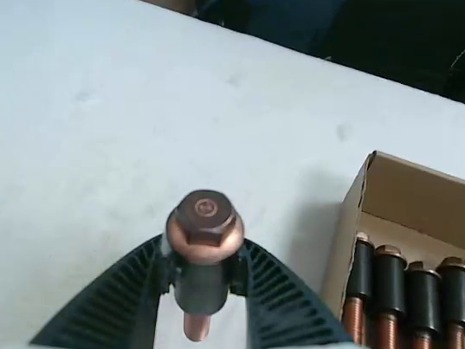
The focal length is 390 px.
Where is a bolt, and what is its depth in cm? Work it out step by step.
Pixel: (389, 262)
Edges: (373, 307), (404, 308)
Size in the image = sqrt((404 - 373)^2 + (308 - 307)^2) = 31 px
True size: about 1.6 cm
Distance from the camera = focal length * true size / size in the image = 390 * 1.6 / 31 = 20.1 cm
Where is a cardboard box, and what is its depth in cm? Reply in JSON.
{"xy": [421, 210], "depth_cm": 25.5}
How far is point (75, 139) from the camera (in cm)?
29.4
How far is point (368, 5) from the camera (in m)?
0.53
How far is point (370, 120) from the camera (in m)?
0.36
